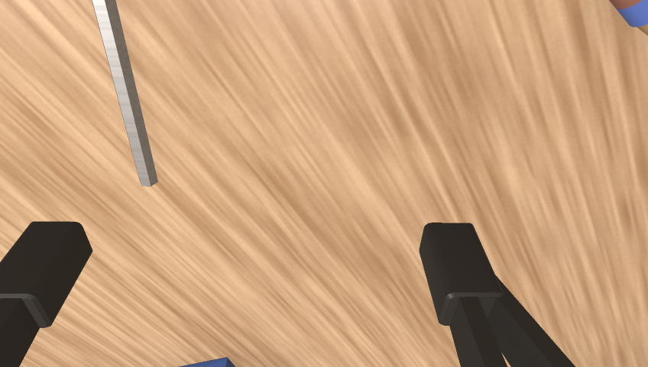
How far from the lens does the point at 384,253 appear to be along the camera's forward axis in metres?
0.124

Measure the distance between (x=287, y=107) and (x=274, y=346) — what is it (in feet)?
0.306

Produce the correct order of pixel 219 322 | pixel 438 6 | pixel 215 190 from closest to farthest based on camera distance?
pixel 438 6
pixel 215 190
pixel 219 322

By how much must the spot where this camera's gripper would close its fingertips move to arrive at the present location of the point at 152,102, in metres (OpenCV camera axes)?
(-0.026, -0.029, 0.014)

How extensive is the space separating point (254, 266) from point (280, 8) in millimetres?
74

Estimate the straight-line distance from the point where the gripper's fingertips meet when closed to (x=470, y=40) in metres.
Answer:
0.058

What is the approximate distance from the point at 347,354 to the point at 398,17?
11.7 centimetres

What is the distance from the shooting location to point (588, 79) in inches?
3.63

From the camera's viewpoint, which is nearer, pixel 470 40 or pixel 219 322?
pixel 470 40

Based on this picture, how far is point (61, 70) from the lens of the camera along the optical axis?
0.093m

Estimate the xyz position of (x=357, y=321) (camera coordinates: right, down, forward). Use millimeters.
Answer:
(11, 46, 144)

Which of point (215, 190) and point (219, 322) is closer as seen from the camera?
point (215, 190)

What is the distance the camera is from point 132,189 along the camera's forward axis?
0.367 feet

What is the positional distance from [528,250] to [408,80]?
65mm

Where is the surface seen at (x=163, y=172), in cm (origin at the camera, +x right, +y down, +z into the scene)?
(-4.0, -0.3, 10.9)

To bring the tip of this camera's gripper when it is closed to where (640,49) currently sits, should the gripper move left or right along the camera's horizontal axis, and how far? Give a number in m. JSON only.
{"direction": "right", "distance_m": 0.078}

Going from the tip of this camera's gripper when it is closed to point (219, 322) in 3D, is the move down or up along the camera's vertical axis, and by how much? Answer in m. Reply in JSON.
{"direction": "down", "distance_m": 0.037}

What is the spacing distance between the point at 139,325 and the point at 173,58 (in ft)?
0.322

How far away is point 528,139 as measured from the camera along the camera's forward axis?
101mm

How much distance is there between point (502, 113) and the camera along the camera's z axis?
9.7cm

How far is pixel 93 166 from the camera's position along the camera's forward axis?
0.108m

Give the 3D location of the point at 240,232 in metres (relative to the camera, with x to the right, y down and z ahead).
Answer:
(-0.023, 0.014, 0.120)

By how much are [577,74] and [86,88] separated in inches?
4.20

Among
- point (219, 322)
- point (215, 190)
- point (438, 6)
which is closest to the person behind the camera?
point (438, 6)

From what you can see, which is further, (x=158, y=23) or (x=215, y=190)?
(x=215, y=190)

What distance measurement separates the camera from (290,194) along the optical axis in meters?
0.112

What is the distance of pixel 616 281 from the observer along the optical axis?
0.130 m
